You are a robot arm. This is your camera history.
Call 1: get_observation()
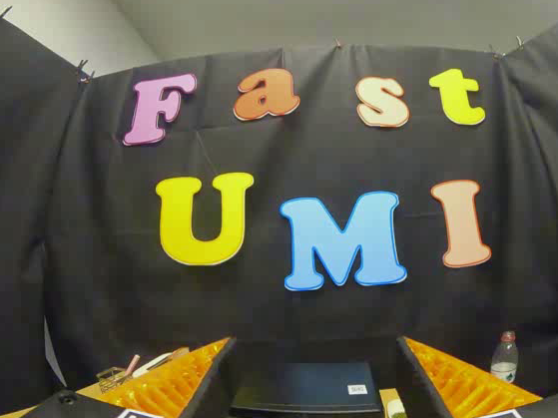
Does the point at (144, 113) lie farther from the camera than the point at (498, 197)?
Yes
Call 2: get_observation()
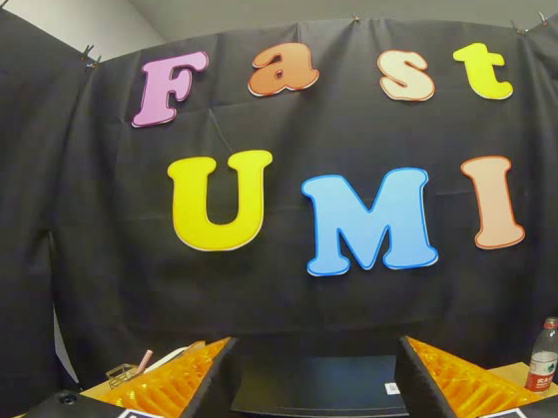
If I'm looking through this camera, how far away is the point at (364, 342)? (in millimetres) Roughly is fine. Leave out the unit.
784
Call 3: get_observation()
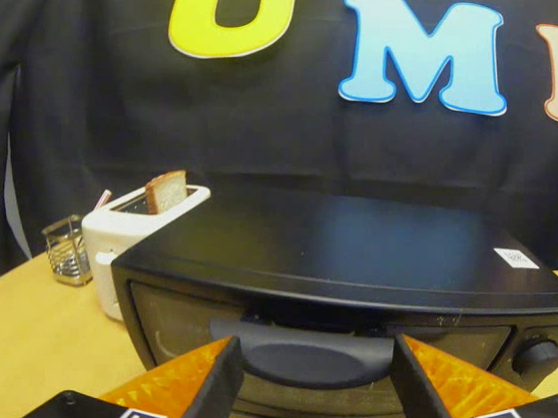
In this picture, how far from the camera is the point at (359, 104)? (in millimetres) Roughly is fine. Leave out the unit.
610
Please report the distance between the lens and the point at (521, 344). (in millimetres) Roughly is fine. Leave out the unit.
144
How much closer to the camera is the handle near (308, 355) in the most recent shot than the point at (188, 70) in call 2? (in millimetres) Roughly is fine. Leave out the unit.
1014
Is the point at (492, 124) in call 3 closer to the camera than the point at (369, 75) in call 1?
Yes
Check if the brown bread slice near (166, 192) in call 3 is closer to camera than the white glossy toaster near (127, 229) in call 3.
No
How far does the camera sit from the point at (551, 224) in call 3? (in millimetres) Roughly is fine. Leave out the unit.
593
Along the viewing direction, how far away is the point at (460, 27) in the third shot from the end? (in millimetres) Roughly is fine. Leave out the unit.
1557
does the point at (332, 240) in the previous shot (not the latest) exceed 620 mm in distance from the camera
Yes
